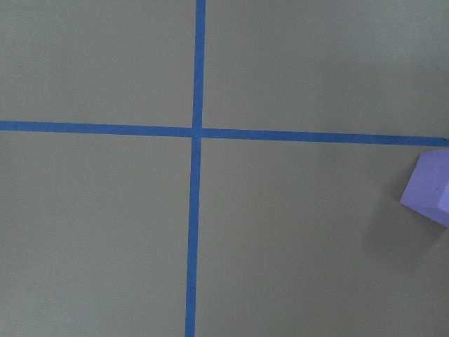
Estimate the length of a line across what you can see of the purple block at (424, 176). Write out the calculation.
Physical size ≈ 6.6 cm
Endpoints: (424, 152), (424, 215)
Size in pixels = 215 - 152 = 63 px
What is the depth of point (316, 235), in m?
0.34
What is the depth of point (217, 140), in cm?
34.0
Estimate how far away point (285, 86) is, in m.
0.34
